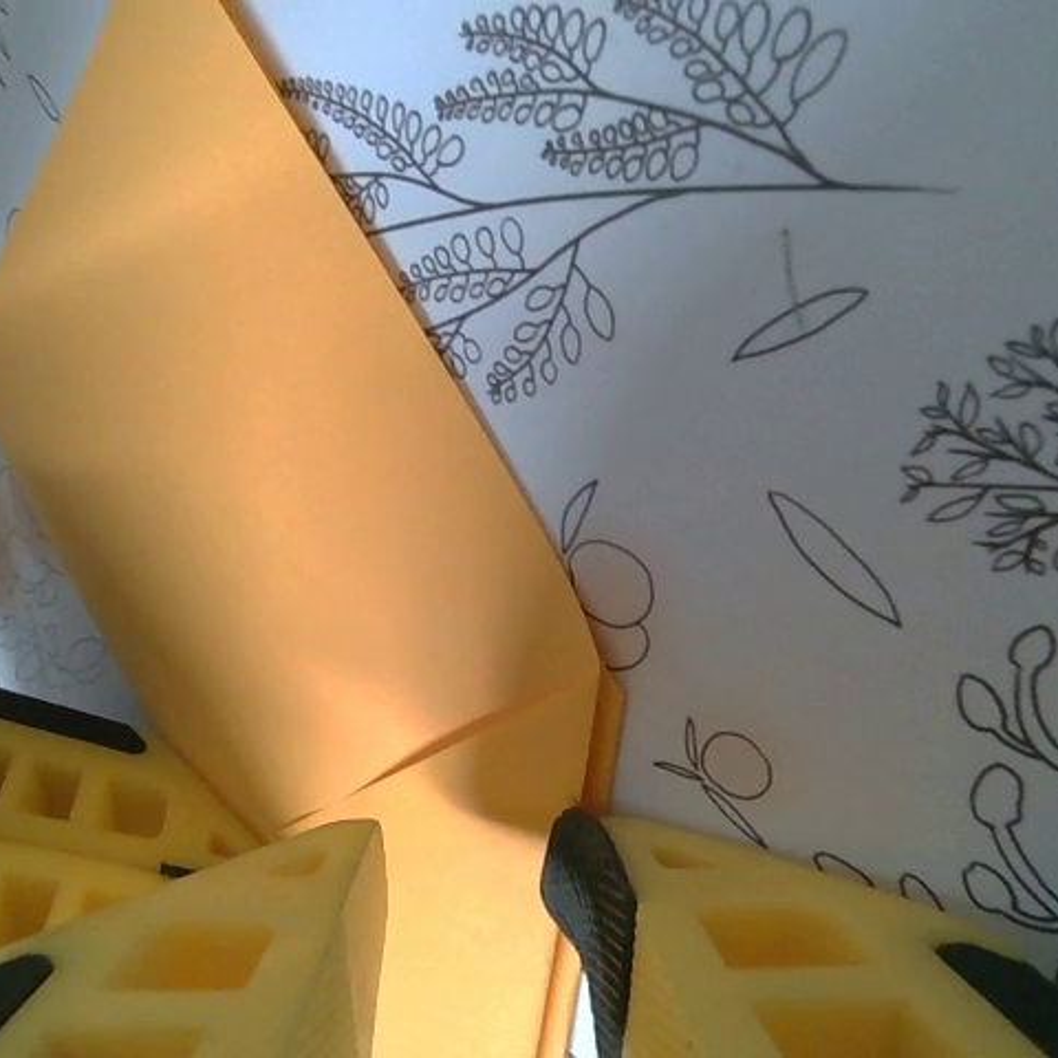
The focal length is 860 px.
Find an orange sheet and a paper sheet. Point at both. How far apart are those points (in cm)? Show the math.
Orange sheet: pixel (314, 567), depth ≈ 11.1 cm
Paper sheet: pixel (710, 446), depth ≈ 7.3 cm
Difference across the image ≈ 4.3 cm
Depth difference = 11.1 − 7.3 = 3.8 cm
Straight-line distance = √(difference across the image² + depth difference²) = √(4.3² + 3.8²) = 5.7 cm
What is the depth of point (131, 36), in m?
0.11
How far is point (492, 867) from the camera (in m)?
0.10
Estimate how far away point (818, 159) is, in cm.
6.2
